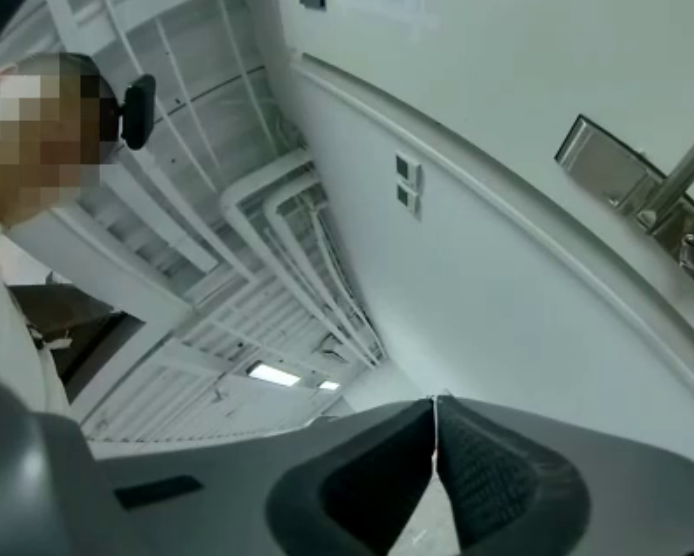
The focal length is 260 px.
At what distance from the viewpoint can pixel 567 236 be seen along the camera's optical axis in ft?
1.16

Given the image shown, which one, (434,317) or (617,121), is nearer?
(617,121)

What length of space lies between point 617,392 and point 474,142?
30.08 inches

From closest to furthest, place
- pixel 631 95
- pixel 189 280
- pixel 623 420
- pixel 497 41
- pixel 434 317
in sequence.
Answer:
pixel 631 95 < pixel 497 41 < pixel 623 420 < pixel 434 317 < pixel 189 280

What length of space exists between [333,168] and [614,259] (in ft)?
4.17

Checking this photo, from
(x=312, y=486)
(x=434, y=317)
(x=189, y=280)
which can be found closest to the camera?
(x=312, y=486)

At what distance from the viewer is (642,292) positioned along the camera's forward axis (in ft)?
0.84

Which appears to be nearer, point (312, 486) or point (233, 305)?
point (312, 486)

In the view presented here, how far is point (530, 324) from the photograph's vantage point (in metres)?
0.65

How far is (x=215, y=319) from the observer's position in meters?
2.37

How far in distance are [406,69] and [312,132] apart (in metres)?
0.93

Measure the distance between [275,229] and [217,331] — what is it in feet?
4.29

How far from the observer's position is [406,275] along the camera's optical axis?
4.369 ft

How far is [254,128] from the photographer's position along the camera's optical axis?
1.54m

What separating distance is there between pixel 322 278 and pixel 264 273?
2.026 ft

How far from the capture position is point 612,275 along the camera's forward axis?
0.30 m

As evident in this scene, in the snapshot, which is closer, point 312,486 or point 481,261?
point 312,486

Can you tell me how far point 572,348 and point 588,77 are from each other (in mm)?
660

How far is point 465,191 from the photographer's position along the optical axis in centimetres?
56.8

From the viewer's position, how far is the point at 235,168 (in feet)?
5.42

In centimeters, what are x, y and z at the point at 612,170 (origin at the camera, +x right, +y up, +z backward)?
(32.1, 14.0, -20.5)

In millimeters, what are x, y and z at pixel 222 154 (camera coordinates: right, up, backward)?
(-783, 722, -1544)

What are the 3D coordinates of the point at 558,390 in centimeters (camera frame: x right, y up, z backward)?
(73.7, -43.4, -71.2)
